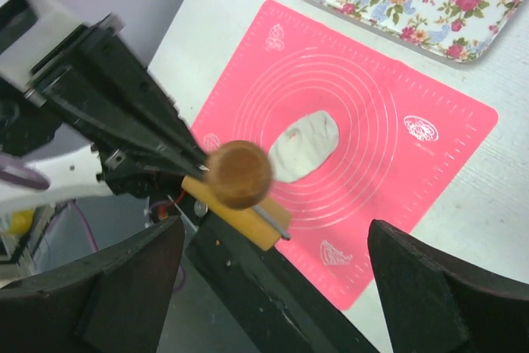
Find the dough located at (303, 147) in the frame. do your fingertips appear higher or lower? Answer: lower
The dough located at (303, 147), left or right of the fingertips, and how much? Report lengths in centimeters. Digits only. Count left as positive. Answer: -3.5
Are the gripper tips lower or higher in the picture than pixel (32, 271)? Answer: higher
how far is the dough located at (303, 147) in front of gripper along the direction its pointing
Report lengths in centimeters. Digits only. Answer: 26.2
